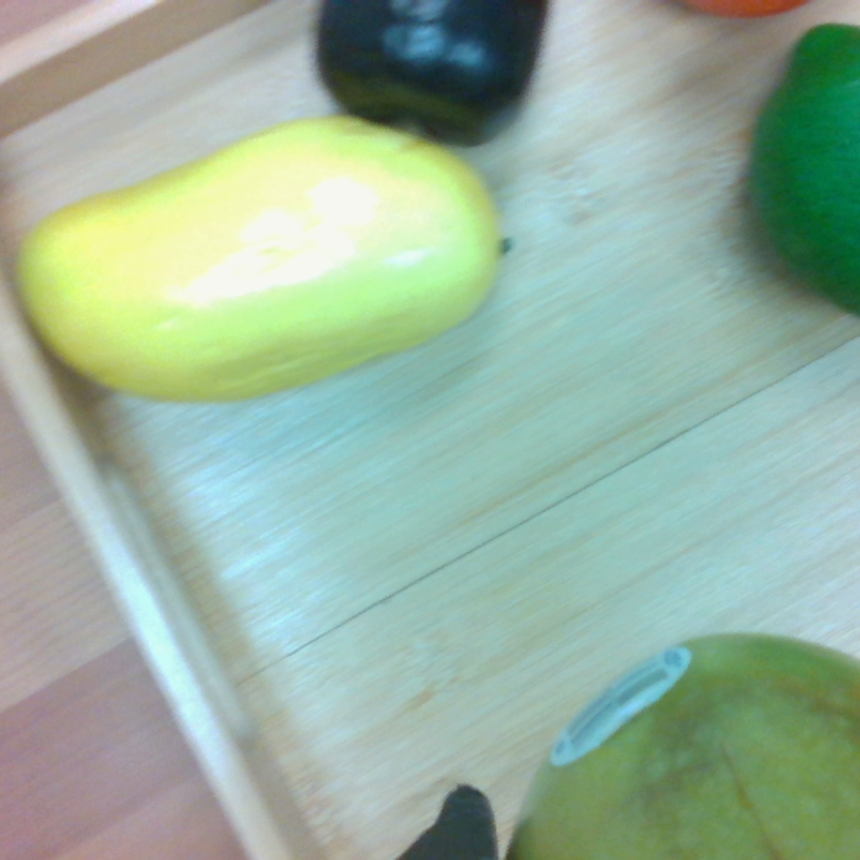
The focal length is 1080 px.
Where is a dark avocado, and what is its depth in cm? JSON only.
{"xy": [430, 58], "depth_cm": 24.9}
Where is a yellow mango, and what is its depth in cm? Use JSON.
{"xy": [258, 257], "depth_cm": 24.5}
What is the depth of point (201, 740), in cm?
27.6
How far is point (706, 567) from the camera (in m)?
0.30
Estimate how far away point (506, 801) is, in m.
0.29
